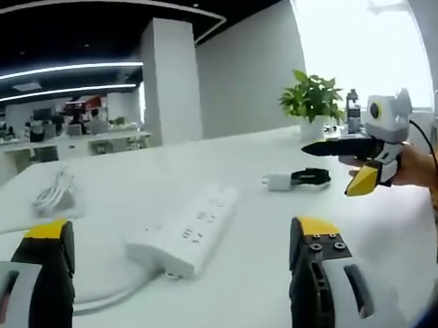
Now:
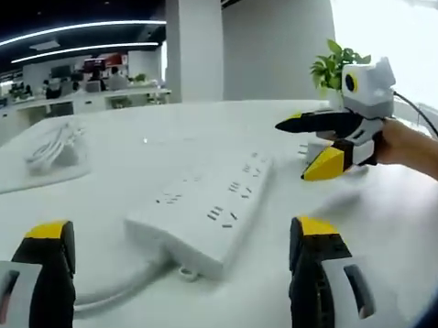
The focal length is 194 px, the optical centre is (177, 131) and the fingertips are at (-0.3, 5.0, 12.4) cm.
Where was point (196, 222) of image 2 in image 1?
[177, 240]
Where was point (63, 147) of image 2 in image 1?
[63, 194]
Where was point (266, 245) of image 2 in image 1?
[230, 256]
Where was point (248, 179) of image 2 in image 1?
[215, 209]
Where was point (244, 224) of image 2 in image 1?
[211, 241]
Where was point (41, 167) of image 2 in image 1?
[45, 210]
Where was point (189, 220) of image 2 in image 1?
[171, 239]
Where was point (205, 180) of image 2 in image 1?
[182, 213]
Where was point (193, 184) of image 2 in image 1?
[173, 216]
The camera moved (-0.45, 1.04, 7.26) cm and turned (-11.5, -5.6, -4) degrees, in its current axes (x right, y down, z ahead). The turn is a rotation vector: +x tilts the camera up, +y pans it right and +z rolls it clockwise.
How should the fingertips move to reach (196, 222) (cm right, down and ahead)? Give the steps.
In image 1: (177, 240)
Lens distortion: too large to triangulate
Estimated depth ~ 13.2 cm
Right of the camera ~ 1.4 cm
Down from the camera ~ 6.6 cm
From the fingertips = (right, down, depth) - fingertips = (1.4, 6.6, 13.2) - (-0.3, 5.0, 12.4) = (1.7, 1.6, 0.8) cm
Would closing now pinch that exact spot? maybe
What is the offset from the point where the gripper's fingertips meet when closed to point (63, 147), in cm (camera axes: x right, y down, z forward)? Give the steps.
In image 1: (63, 194)
Lens distortion: too large to triangulate
Estimated depth ~ 29.1 cm
Right of the camera ~ -19.4 cm
Down from the camera ~ 2.7 cm
From the fingertips = (right, down, depth) - fingertips = (-19.4, 2.7, 29.1) - (-0.3, 5.0, 12.4) = (-19.1, -2.3, 16.7) cm
Would closing now pinch that exact spot? no
